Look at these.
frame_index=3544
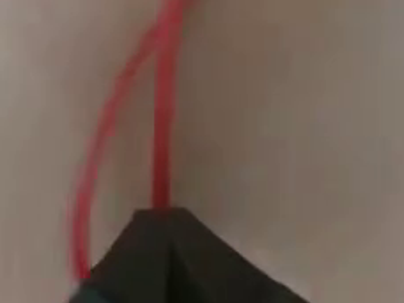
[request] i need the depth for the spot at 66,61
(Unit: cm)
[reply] 9.7 centimetres
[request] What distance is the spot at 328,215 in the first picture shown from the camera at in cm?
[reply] 11.0 centimetres
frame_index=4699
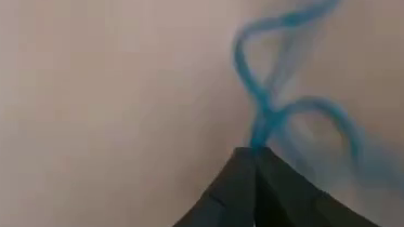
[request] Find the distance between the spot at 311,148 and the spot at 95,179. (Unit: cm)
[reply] 6.3 centimetres
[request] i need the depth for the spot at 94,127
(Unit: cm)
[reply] 10.4 centimetres
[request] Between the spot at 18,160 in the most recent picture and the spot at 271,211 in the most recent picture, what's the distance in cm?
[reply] 7.6 centimetres
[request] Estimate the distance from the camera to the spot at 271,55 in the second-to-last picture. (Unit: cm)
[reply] 10.3 centimetres
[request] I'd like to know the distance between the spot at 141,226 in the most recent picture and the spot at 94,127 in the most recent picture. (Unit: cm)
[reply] 3.2 centimetres
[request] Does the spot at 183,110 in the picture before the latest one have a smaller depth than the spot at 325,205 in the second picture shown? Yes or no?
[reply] no
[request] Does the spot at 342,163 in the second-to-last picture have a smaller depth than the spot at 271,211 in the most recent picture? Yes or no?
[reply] no
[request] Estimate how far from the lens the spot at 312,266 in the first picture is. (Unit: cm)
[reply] 11.1 centimetres
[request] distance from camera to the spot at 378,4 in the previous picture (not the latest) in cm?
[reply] 10.5 centimetres
